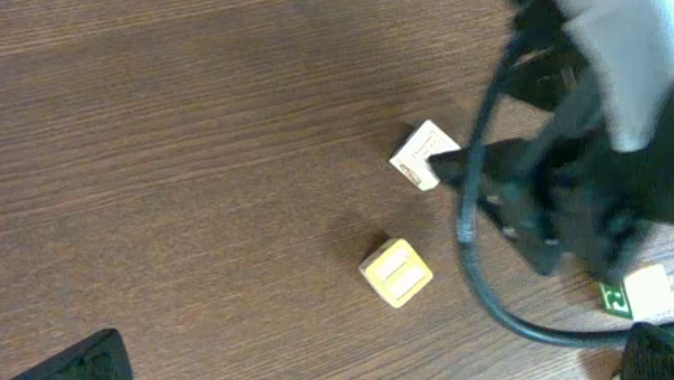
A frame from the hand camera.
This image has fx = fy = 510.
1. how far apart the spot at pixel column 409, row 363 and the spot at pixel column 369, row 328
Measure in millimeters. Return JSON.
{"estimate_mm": 34}
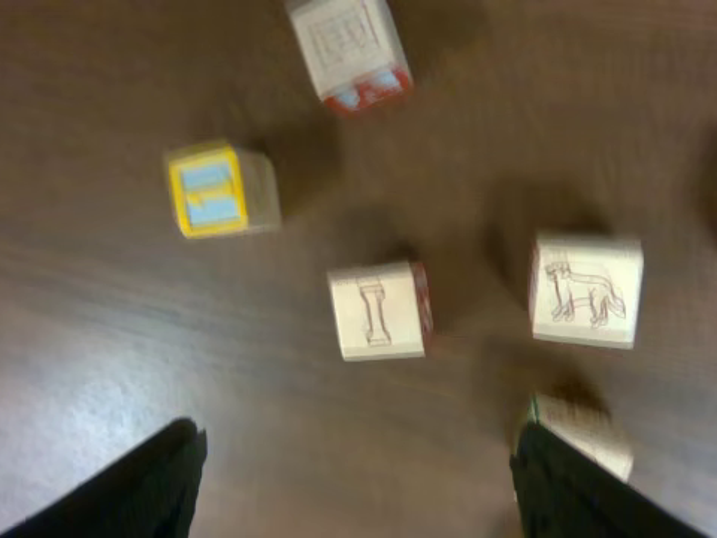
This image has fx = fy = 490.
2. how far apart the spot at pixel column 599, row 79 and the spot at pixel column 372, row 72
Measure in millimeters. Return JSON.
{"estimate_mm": 81}
